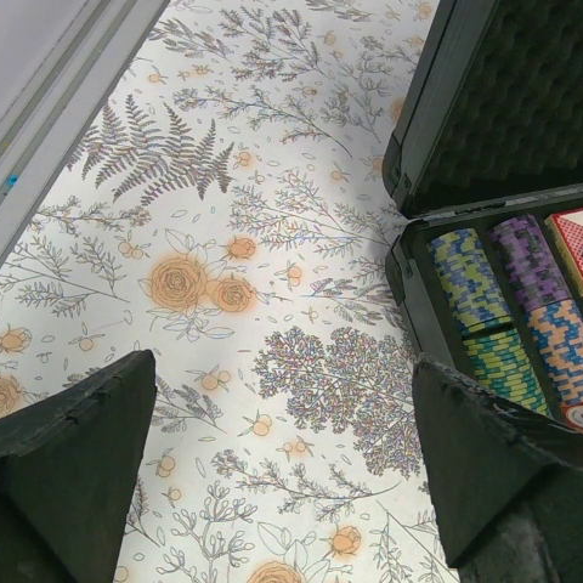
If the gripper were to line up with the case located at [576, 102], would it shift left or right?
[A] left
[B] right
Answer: [B] right
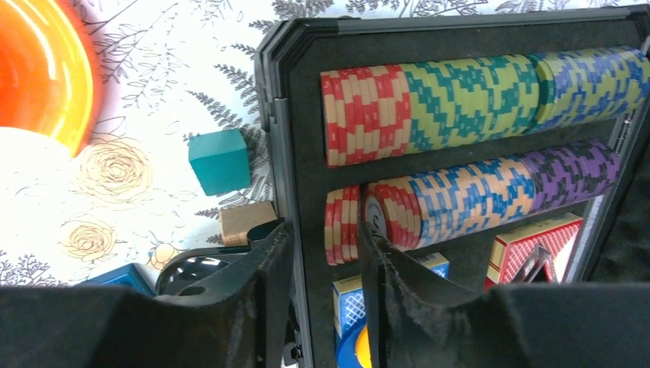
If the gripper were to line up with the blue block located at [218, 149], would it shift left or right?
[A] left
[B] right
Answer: [A] left
